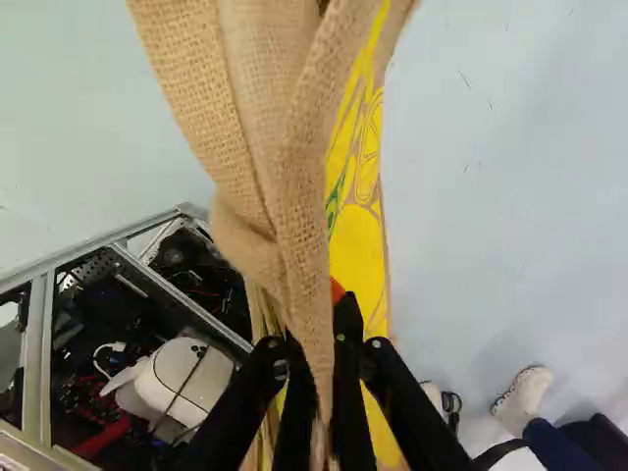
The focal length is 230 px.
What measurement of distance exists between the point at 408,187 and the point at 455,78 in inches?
10.46

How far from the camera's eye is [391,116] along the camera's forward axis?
57.5cm

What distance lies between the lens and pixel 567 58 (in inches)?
20.43

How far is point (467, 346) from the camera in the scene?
0.84 meters

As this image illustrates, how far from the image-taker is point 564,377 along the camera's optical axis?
900 millimetres

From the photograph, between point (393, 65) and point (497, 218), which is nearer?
point (393, 65)

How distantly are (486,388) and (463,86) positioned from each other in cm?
105.9

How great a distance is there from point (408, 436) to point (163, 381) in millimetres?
326

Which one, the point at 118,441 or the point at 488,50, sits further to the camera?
the point at 488,50

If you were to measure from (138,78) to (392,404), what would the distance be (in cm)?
79.2

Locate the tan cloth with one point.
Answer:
[257,119]

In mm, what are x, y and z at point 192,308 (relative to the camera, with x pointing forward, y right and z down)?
(404, -225, 111)

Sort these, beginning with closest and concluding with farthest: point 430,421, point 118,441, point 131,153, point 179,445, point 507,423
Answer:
point 430,421 → point 118,441 → point 179,445 → point 131,153 → point 507,423

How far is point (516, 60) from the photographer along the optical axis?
525mm

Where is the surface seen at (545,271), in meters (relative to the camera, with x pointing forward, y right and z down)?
(0.726, 0.702, 0.084)

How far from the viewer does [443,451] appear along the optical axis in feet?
0.26

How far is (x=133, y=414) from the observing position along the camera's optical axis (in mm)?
299

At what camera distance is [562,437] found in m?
0.72
